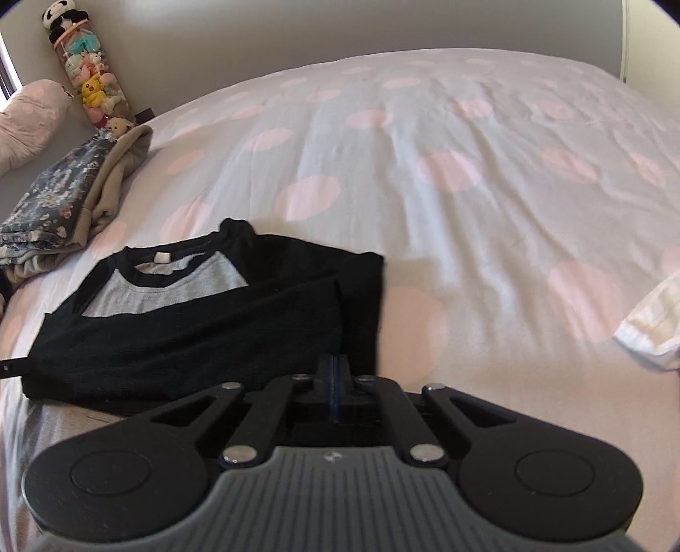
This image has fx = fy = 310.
Distance of the grey wall at (298,30) from the lens?
1) 0.745 m 2) 0.469 m 3) 1.181 m 4) 0.296 m
3) 1.181 m
Tell me how far into the scene the spot at (582,176) sits, measured from the camera.
1) 0.124 m 2) 0.252 m 3) 0.514 m
2) 0.252 m
Which one is less deep in the scene, the white bedspread at (468,191) or the spot at (415,415)?
1) the white bedspread at (468,191) 2) the spot at (415,415)
2) the spot at (415,415)
Tell me which of the spot at (107,267) and the spot at (381,268) is more distant from the lens.
1) the spot at (107,267) 2) the spot at (381,268)
1) the spot at (107,267)
